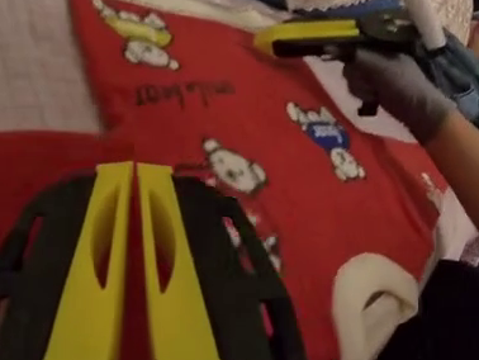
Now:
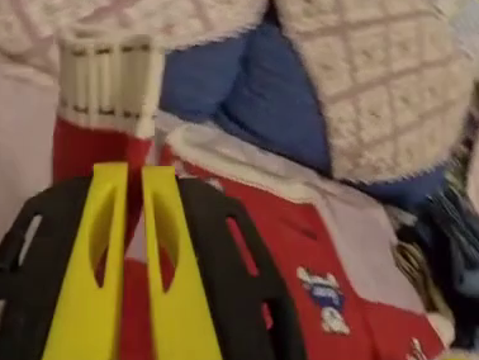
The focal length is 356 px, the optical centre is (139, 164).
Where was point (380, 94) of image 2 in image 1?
out of view
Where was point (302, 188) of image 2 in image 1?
[258, 17]
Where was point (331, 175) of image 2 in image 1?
[284, 5]
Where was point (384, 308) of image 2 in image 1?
[388, 141]
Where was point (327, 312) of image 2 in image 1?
[336, 154]
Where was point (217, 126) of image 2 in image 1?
out of view
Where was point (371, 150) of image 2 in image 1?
out of view
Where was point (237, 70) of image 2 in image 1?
out of view
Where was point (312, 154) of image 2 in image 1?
out of view
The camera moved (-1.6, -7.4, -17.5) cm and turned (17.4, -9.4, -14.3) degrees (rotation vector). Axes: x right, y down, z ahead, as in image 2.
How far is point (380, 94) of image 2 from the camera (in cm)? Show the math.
Match in image 1: out of view, so can't triangulate
Depth by eye ≈ 90.6 cm
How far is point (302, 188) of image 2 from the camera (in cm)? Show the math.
Match in image 1: (258, 17)
Lens distortion: too large to triangulate
Depth by eye ≈ 82.8 cm
